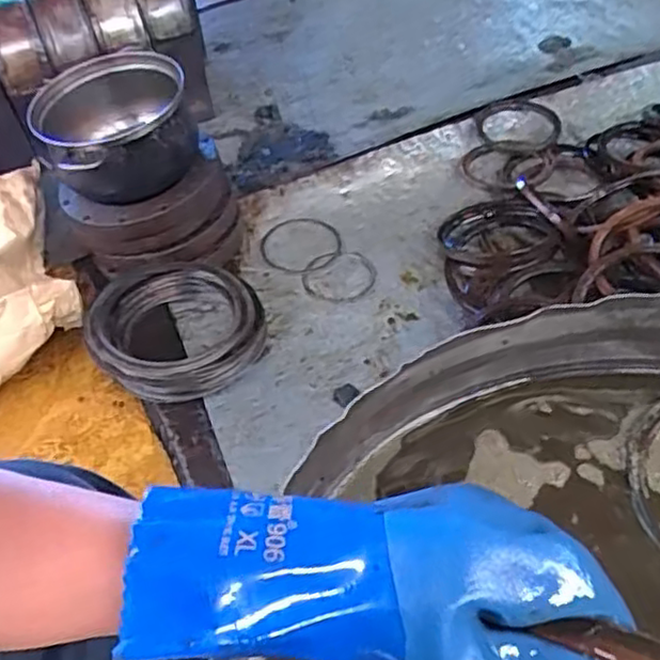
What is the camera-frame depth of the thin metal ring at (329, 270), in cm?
105.2
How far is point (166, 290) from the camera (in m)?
0.913
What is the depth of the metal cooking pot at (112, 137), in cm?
98.4
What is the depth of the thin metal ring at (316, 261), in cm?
109.6
